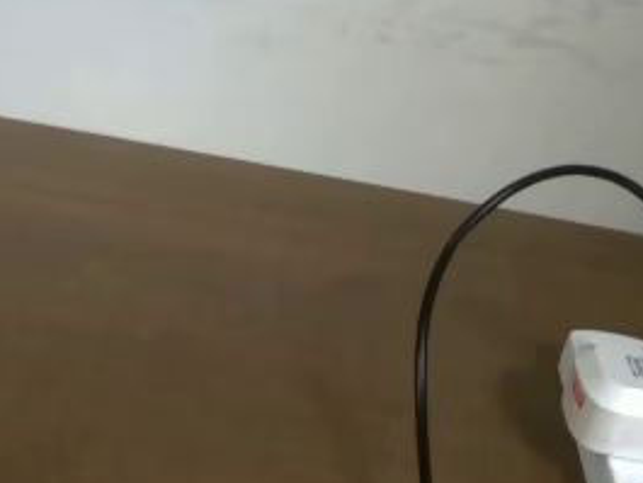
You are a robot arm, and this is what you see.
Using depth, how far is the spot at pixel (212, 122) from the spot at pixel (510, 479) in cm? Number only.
37.7
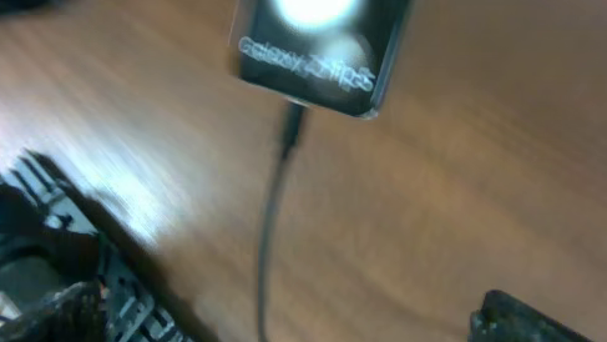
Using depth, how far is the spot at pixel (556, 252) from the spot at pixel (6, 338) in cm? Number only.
37.3
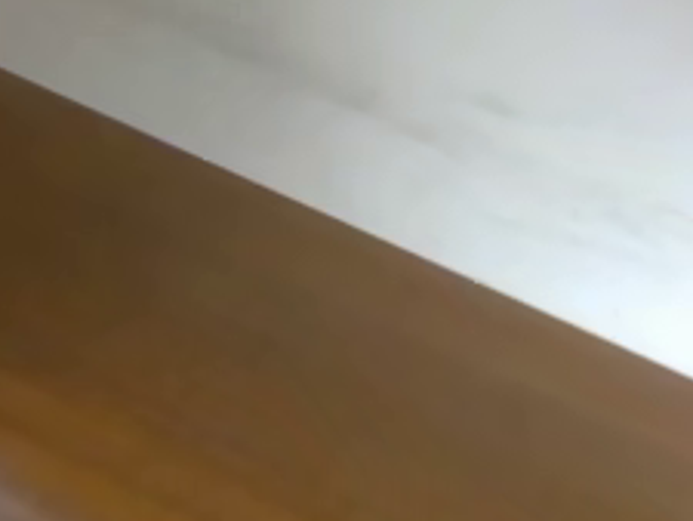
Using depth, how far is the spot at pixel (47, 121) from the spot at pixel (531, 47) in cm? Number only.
46.6
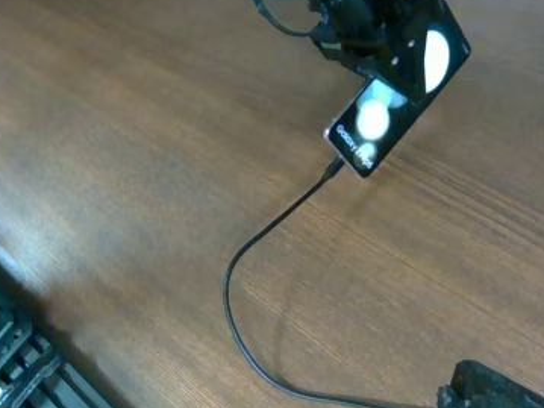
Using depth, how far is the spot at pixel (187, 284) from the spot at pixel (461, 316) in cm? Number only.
24.2
